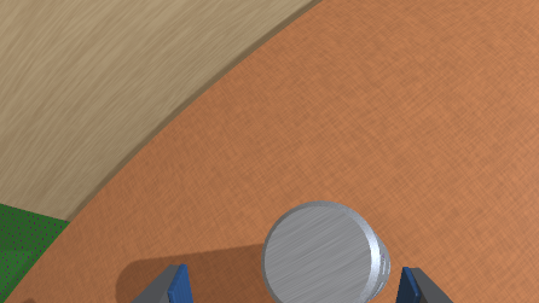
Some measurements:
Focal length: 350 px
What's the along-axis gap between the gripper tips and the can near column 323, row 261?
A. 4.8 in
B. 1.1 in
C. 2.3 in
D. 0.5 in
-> C. 2.3 in
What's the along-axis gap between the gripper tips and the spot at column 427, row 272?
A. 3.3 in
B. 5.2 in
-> B. 5.2 in
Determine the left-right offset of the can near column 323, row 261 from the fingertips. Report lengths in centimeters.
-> right by 1.4 cm
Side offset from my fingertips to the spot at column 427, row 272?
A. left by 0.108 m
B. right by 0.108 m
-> B. right by 0.108 m
